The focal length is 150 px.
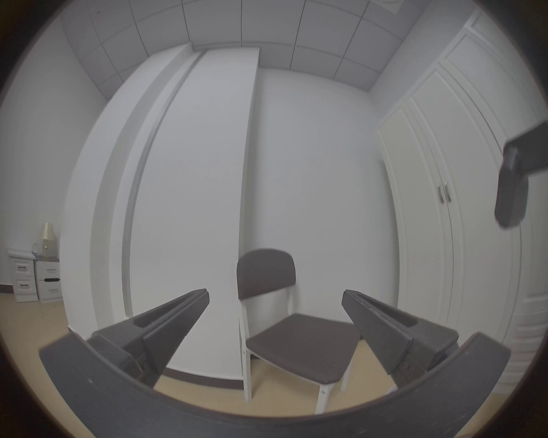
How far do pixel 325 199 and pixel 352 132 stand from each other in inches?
33.37

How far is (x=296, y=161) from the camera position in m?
1.083

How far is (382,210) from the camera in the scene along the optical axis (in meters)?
1.100

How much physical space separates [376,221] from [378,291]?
582 mm

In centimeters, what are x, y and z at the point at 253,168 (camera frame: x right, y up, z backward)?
(-14.8, 37.2, -103.0)

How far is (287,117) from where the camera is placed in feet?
3.848

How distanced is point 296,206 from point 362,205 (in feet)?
1.868

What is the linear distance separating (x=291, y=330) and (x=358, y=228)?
86.6cm

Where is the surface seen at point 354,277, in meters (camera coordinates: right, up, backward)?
(0.594, -0.431, -0.964)

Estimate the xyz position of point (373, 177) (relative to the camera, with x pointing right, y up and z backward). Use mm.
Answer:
(899, 382, -1151)

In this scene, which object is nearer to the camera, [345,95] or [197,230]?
[197,230]

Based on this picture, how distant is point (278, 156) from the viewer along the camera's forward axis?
3.524ft

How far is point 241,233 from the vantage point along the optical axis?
74.8cm

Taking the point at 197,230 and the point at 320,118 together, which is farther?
the point at 320,118

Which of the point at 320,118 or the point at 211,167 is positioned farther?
the point at 320,118

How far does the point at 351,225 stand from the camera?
1036 mm

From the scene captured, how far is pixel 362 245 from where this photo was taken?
101.8cm

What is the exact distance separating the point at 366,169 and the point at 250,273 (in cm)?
129.0

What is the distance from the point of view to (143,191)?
642 mm

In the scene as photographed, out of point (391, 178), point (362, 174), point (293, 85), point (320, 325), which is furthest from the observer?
point (293, 85)

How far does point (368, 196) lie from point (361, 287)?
0.738m

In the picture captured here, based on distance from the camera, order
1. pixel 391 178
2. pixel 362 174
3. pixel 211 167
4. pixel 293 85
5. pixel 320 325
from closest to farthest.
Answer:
1. pixel 320 325
2. pixel 211 167
3. pixel 391 178
4. pixel 362 174
5. pixel 293 85

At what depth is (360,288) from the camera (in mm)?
953
